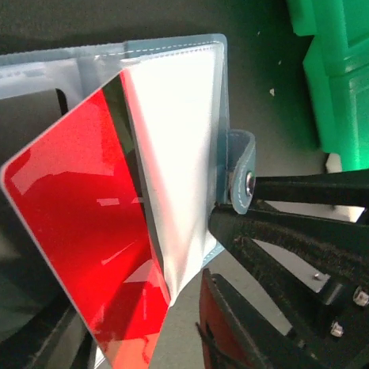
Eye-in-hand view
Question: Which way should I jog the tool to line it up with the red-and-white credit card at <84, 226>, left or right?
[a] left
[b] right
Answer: a

